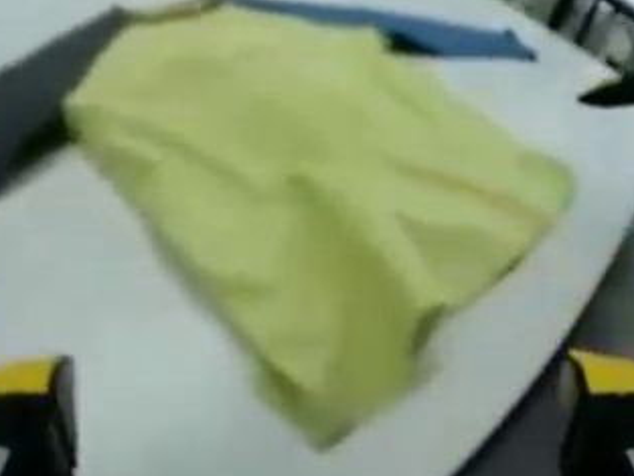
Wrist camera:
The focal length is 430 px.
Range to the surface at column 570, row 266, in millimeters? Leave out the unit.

264

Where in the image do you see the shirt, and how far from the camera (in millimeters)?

column 298, row 163, 262 mm

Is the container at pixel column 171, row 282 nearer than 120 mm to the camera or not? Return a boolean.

No container in this image

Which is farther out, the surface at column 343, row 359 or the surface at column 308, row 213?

surface at column 308, row 213

